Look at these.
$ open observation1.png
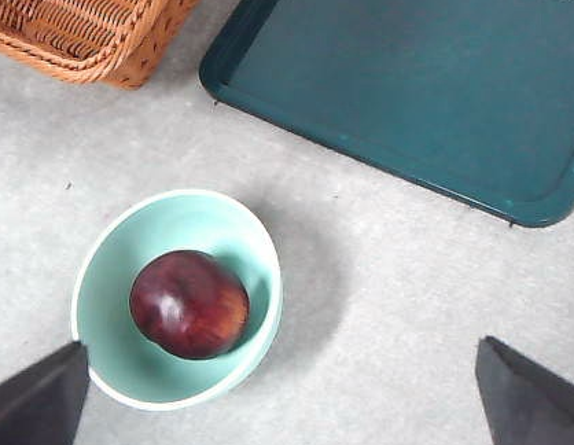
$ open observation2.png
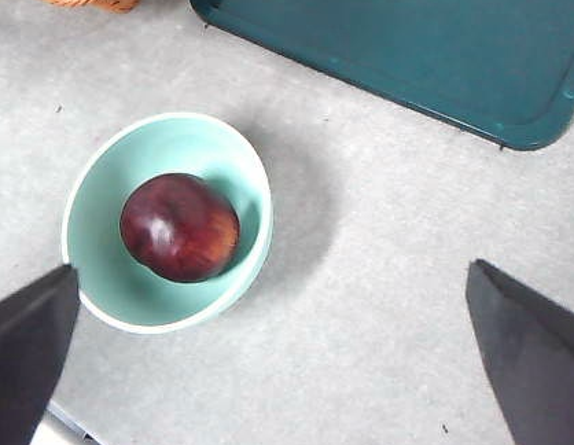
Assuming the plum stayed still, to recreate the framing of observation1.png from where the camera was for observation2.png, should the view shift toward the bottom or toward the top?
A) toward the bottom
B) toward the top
B
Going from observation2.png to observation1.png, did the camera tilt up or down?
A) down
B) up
B
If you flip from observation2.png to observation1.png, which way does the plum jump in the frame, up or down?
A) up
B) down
B
